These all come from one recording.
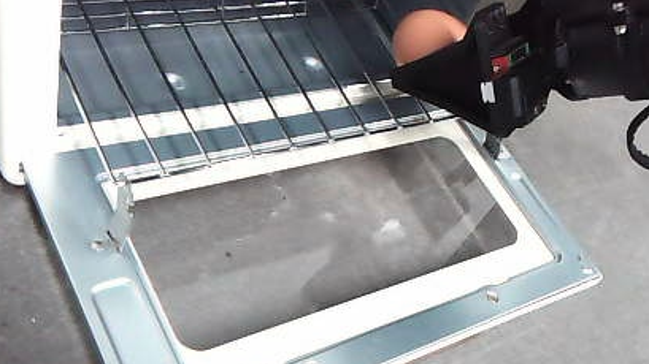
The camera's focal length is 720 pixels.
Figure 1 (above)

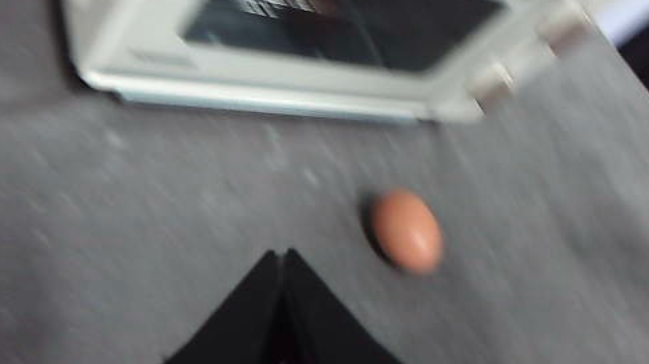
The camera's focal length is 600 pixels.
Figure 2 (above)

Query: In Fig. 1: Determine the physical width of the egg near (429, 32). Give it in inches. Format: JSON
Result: {"answer_in": 1.7}
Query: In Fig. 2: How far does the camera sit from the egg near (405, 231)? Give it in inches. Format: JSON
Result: {"answer_in": 16.7}
